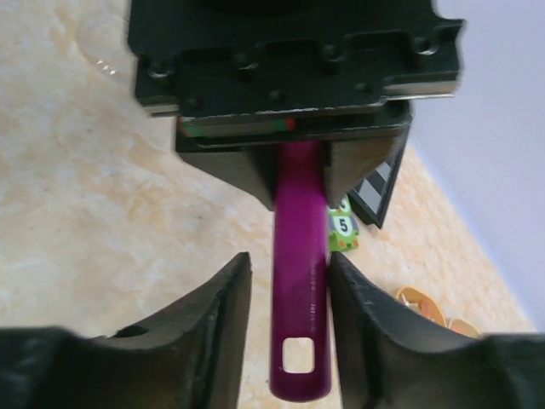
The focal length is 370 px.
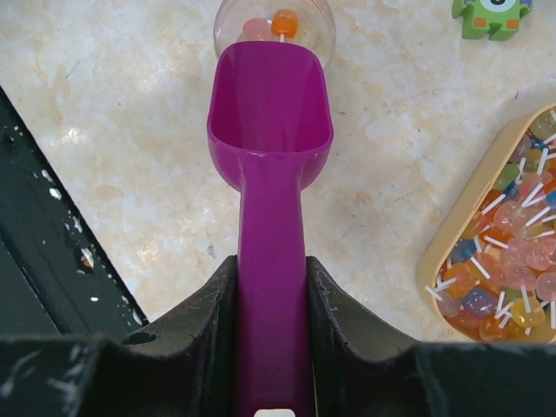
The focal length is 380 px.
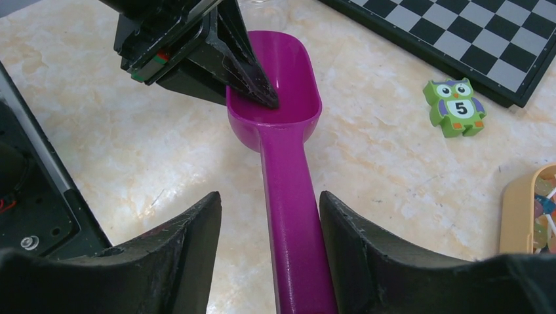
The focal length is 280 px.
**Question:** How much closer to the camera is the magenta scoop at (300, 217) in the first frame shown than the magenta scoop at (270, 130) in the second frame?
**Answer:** 2.4 inches.

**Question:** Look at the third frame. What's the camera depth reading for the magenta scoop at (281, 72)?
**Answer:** 8.8 inches.

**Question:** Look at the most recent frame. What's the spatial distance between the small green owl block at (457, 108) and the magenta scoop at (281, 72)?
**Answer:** 8.7 inches.

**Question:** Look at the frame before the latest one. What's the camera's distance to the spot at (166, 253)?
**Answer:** 12.5 inches.

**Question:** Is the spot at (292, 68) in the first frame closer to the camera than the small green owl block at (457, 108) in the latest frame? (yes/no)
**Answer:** Yes.

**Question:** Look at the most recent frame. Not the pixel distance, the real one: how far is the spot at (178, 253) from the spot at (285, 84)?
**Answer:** 6.6 inches.

